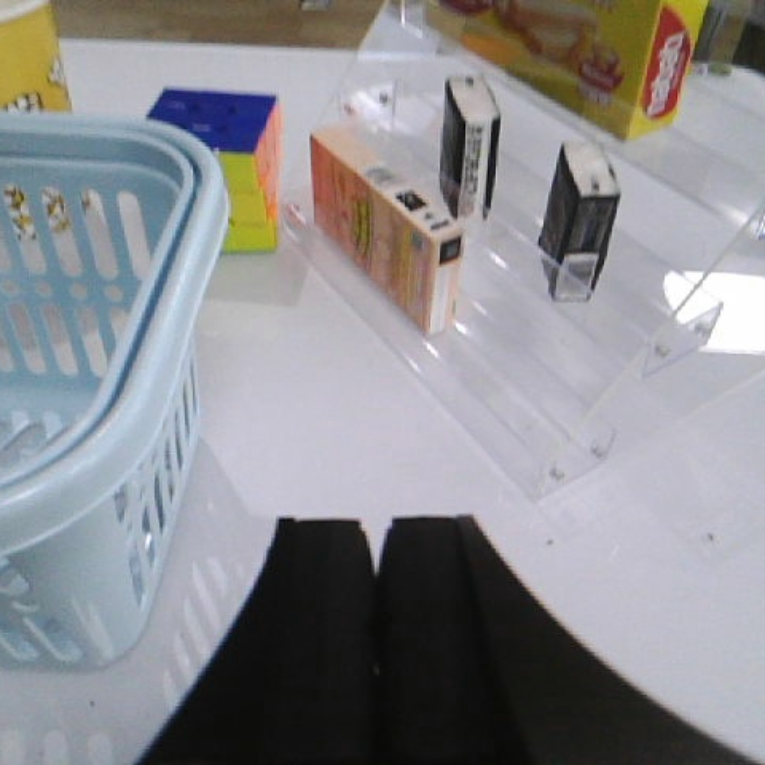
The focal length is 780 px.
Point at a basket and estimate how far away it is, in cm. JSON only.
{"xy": [39, 247], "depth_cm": 41.8}
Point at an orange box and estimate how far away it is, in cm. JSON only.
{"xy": [609, 59], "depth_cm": 42.1}
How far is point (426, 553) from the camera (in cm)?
10.2
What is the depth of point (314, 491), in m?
0.45
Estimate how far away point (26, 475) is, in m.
0.23
